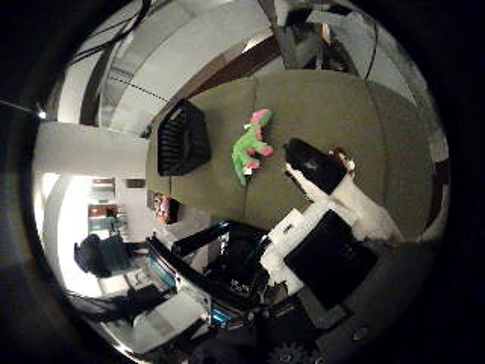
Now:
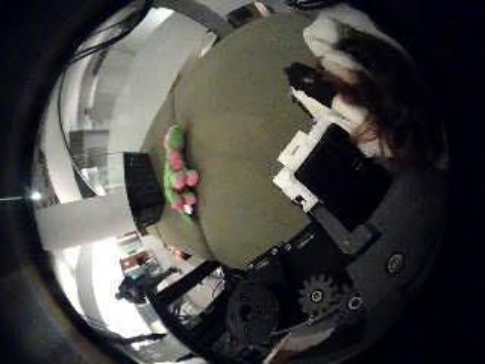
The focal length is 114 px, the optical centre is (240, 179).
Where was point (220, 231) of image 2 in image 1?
[269, 193]
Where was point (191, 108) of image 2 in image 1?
[278, 104]
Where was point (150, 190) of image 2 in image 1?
[204, 144]
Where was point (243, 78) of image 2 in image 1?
[323, 112]
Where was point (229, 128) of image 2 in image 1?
[306, 134]
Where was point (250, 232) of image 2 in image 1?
[295, 197]
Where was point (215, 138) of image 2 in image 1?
[295, 135]
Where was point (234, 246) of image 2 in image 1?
[275, 206]
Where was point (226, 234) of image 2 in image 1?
[274, 196]
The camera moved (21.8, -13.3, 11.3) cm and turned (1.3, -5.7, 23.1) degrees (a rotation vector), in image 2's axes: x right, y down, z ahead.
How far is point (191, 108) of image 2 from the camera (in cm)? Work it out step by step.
Match in image 1: (278, 104)
Lens distortion: too large to triangulate
Depth by eye ≈ 30.0 cm
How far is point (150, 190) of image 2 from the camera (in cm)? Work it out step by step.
Match in image 1: (204, 144)
Lens distortion: too large to triangulate
Depth by eye ≈ 41.8 cm
